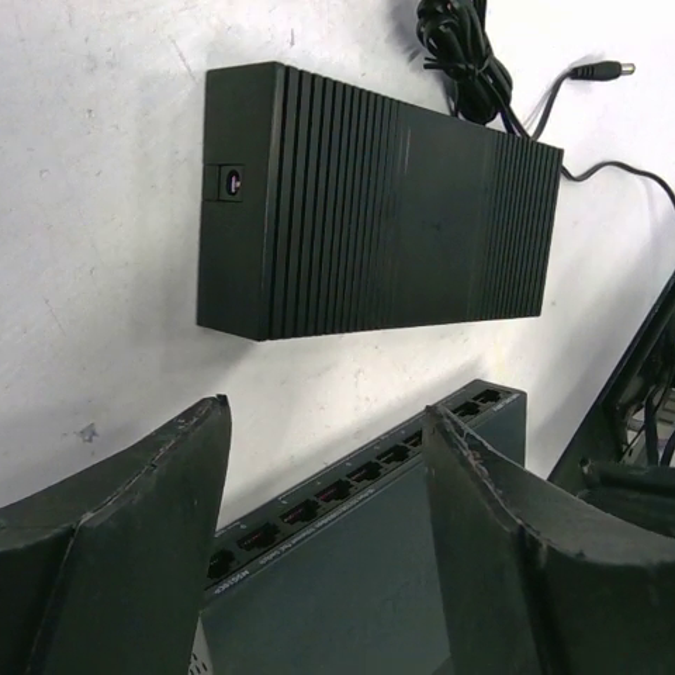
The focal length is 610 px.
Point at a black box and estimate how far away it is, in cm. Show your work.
Position in the image: (378, 203)
Edge pixels: (375, 328), (384, 97)
Span in the image = √((384 − 375)² + (328 − 97)²) = 231 px
True span ≈ 6.4 cm
Depth = focal length × true span / span in the image = 610 × 6.4 / 231 = 16.9 cm
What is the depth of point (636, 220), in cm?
35.6
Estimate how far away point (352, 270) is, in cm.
16.7
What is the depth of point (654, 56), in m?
0.33
